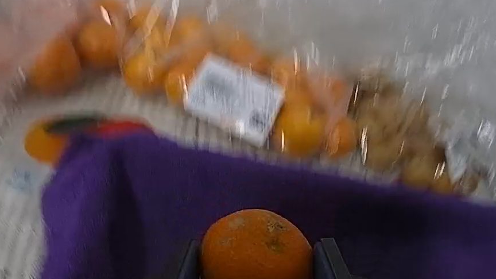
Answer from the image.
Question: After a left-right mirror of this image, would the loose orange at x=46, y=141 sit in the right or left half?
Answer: right

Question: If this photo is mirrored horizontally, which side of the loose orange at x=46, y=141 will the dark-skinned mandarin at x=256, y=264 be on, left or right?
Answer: left

